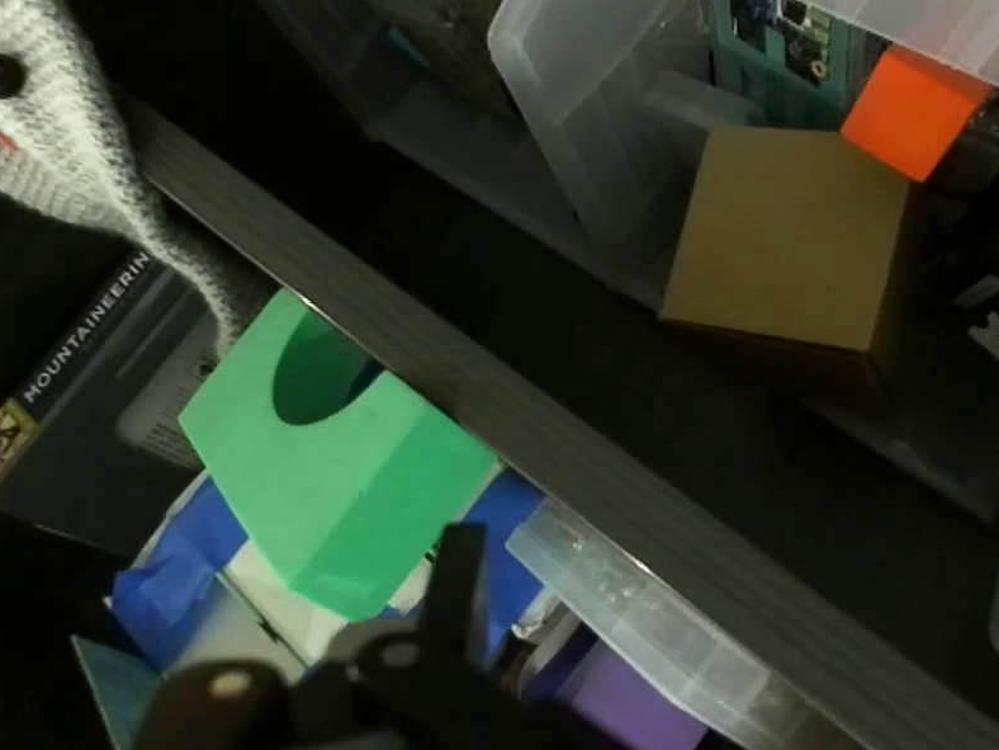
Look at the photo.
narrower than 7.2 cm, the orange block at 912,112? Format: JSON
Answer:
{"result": true}
